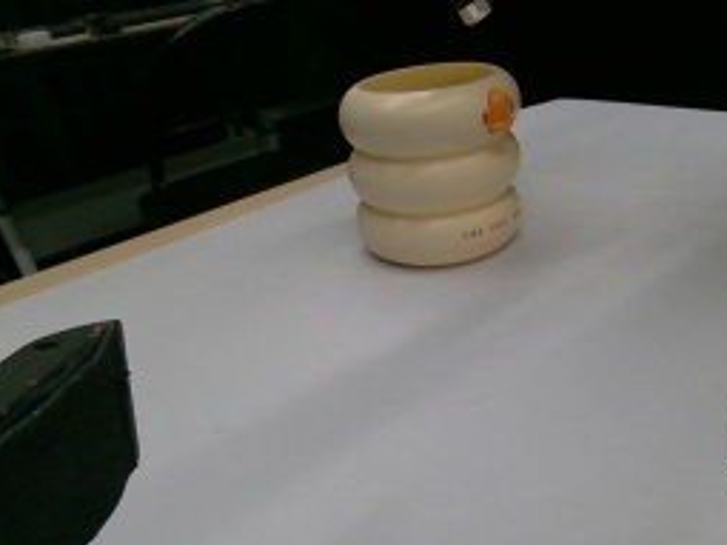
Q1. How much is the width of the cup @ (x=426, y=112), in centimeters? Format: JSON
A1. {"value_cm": 9.6}

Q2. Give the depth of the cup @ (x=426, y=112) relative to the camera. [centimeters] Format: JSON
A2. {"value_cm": 32.2}

